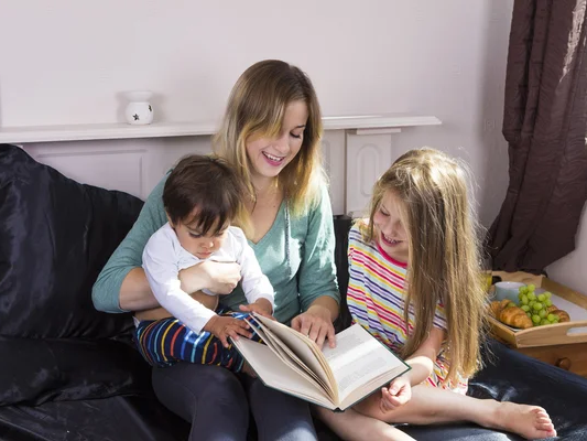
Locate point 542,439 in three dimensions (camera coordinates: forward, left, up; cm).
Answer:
(155, -49, -43)

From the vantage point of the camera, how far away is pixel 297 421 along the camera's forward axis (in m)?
1.42

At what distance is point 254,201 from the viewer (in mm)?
1869

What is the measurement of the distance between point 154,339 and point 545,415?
80 centimetres

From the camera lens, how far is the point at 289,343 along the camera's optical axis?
142 centimetres

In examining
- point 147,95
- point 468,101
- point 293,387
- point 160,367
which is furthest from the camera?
point 468,101

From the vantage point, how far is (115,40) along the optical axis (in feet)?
6.81

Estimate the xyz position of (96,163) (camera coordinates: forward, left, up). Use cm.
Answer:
(210, 52, 15)

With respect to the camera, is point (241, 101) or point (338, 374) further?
point (241, 101)

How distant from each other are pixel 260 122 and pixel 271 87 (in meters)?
0.08

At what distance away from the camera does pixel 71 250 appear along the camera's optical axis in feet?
6.09

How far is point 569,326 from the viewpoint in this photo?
204cm

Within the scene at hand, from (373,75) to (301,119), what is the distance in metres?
0.68

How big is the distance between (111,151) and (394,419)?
41.3 inches

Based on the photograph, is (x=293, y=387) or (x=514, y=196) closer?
(x=293, y=387)

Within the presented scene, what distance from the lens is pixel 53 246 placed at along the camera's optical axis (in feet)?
6.05

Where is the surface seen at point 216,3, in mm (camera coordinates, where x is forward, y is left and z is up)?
(2157, 210, 590)

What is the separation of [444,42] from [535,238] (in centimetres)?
66

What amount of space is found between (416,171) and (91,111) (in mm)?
929

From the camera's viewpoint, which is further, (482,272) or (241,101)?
(482,272)

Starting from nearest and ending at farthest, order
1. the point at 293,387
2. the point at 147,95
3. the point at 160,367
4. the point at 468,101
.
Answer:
the point at 293,387 < the point at 160,367 < the point at 147,95 < the point at 468,101

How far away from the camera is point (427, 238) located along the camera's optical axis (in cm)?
164

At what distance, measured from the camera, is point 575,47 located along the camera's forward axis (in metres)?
2.21
